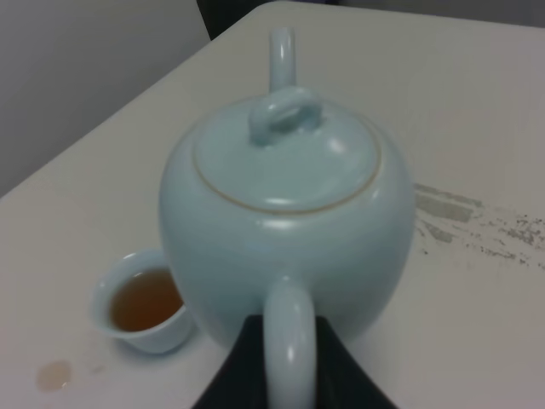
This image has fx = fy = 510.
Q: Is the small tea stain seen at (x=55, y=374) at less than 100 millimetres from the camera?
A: no
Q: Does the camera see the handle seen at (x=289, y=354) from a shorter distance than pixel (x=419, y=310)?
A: yes
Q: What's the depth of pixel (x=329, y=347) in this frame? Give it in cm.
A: 10.3 centimetres
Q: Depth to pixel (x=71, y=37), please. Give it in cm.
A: 58.1 centimetres
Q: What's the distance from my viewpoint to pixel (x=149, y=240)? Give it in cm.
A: 35.8 centimetres
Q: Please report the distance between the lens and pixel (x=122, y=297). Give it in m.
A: 0.277 metres
